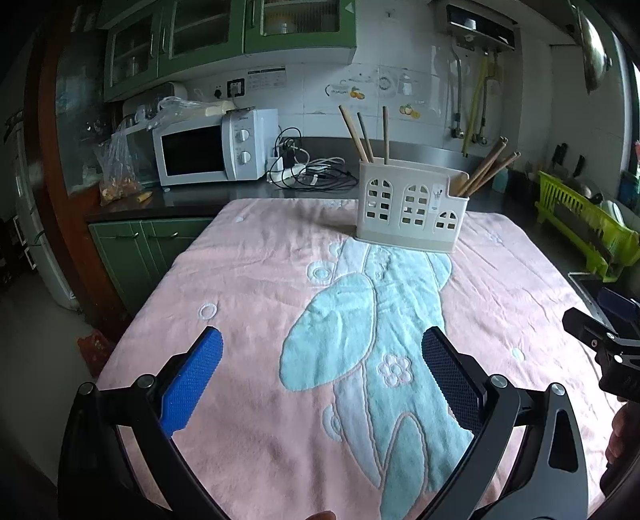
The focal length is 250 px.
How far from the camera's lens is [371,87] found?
0.873m

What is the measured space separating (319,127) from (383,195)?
2.564 feet

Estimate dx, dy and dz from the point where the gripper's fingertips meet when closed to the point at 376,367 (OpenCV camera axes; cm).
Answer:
(5.6, 7.7, 10.2)

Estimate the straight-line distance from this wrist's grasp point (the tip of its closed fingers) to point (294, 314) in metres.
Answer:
0.168

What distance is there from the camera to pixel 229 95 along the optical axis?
901 mm

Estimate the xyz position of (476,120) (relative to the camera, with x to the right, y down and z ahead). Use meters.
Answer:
(0.734, -0.657, 0.869)

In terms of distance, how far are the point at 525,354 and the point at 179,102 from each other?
44.47 inches

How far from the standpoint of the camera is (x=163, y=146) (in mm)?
713

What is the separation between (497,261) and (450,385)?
43.0cm

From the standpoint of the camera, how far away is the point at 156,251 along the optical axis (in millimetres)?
744

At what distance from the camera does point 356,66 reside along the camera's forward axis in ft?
2.690

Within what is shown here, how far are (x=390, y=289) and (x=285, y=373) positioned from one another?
7.16 inches

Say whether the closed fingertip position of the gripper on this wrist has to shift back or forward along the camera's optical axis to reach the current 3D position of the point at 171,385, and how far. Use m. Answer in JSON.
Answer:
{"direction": "back", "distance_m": 0.068}

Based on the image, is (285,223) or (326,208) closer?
(285,223)

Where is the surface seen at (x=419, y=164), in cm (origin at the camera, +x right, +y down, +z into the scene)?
(17.5, -16.9, 39.6)

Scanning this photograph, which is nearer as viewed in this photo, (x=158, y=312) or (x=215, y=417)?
(x=215, y=417)

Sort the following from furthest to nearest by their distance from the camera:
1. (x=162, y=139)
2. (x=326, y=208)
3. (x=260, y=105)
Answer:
(x=260, y=105) > (x=162, y=139) > (x=326, y=208)

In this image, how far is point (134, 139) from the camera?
2.466 ft

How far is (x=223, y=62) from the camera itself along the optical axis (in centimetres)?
62.5

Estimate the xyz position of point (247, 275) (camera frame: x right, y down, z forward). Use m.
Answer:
(-0.110, 0.024, 0.352)

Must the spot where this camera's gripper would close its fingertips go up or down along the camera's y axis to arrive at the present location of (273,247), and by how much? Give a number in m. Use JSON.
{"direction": "up", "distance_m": 0.055}

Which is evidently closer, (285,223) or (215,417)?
(215,417)

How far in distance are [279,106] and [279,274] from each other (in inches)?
36.32

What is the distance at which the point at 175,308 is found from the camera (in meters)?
0.287

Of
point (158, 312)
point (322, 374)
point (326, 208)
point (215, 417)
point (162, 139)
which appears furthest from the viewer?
point (162, 139)

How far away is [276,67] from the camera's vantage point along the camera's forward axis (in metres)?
0.831

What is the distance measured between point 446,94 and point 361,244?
0.974m
